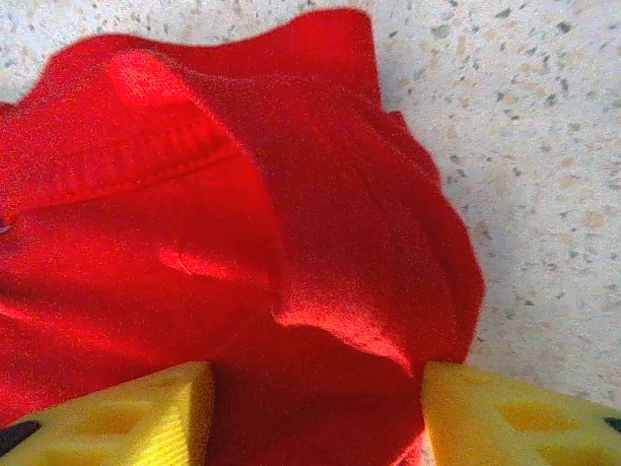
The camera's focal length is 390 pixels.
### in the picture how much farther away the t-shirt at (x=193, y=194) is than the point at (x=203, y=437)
Roughly 2.8 centimetres

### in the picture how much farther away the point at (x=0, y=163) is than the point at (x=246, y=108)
Roughly 3.3 centimetres

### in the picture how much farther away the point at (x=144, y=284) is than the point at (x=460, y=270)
Roughly 2.1 centimetres

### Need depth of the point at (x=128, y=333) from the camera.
Roughly 11.1 centimetres

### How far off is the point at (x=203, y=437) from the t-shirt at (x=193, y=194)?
Roughly 6.5 centimetres

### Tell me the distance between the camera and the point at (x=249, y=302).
Roughly 10.5 centimetres

